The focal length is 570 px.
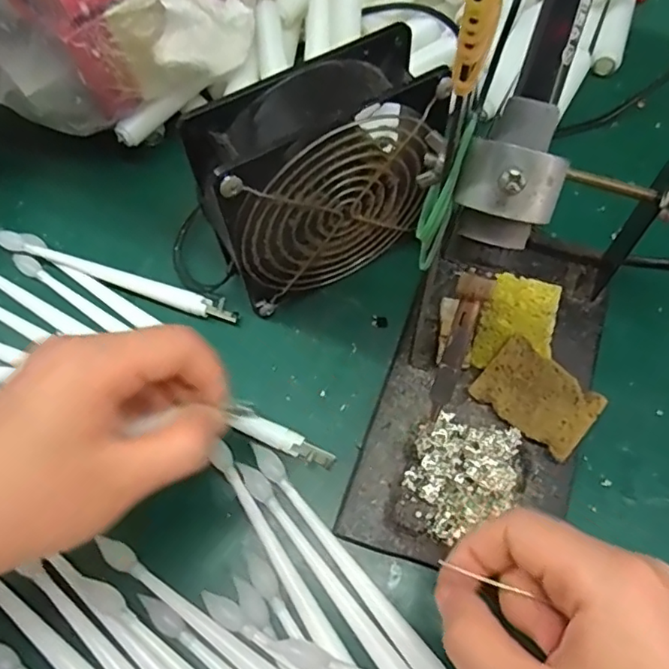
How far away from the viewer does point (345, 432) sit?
30.2cm

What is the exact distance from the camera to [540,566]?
192 millimetres

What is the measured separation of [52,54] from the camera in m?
0.301

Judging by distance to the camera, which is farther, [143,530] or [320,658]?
[143,530]

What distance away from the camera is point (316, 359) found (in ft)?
1.046

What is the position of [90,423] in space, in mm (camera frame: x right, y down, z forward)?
(-86, 31, 201)

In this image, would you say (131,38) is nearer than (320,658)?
No

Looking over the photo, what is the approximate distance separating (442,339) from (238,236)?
0.394ft

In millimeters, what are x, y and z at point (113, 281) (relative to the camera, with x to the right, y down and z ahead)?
(-129, -31, 335)

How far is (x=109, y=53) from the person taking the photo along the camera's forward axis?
0.991 feet

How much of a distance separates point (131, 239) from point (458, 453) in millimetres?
232

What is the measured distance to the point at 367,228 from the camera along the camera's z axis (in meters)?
0.307

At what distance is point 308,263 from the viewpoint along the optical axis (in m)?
0.305

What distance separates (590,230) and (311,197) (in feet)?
0.609

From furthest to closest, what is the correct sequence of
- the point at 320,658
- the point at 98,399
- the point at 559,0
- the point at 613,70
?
the point at 613,70, the point at 320,658, the point at 98,399, the point at 559,0

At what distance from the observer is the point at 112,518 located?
21.1 centimetres

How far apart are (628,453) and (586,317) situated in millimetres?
73

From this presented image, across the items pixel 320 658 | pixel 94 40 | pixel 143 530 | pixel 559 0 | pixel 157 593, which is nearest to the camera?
pixel 559 0

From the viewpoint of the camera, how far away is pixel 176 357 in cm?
22.1

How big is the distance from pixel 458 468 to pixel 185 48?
0.272 m

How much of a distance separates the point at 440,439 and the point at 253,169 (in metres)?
0.154

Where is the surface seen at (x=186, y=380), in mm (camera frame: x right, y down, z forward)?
(-59, 18, 230)

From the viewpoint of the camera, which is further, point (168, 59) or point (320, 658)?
point (168, 59)
